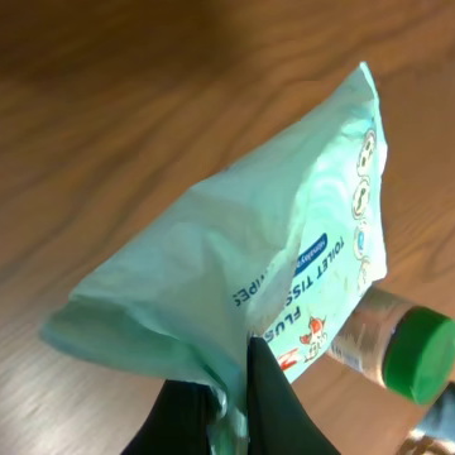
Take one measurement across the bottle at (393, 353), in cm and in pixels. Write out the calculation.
True span ≈ 6.2 cm
Edges: (379, 383), (416, 306)
Apparent span = √((416 - 379)² + (383 - 306)²) = 85 px
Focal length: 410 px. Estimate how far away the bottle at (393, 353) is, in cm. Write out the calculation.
Distance from the camera = focal length · true span / apparent span = 410 · 6.2 / 85 = 29.9 cm
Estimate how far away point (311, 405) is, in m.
0.366
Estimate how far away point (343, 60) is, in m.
0.285
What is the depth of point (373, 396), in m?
0.439
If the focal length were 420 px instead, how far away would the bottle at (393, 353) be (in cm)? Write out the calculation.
Distance from the camera = focal length · true span / apparent span = 420 · 6.2 / 85 = 30.6 cm
